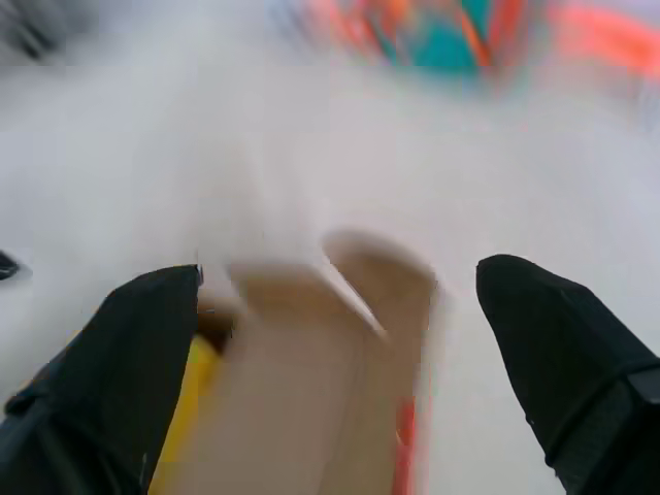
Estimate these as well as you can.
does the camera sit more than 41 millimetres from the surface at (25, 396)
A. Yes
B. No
A.
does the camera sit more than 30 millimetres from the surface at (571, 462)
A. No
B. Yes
B.
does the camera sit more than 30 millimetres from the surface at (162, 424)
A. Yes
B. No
A.
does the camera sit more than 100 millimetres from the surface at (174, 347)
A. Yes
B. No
B.
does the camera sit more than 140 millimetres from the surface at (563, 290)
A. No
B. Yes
A.
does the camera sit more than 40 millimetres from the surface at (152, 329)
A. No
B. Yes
B.
